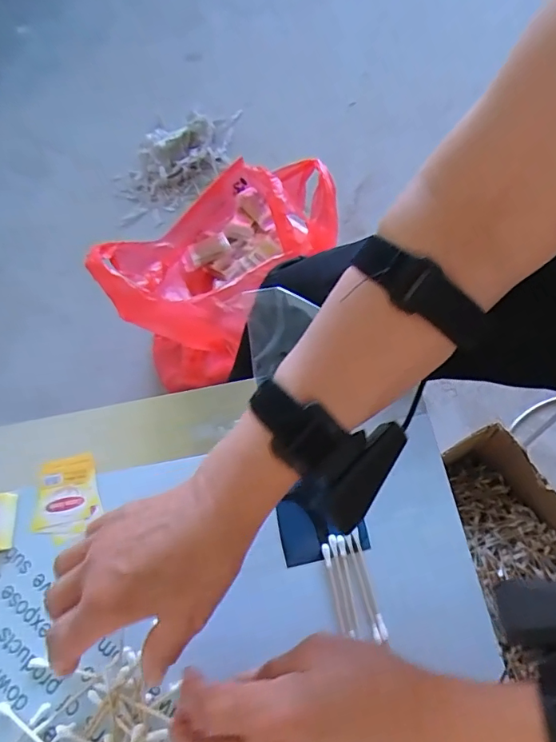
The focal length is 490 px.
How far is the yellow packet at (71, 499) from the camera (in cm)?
37.6
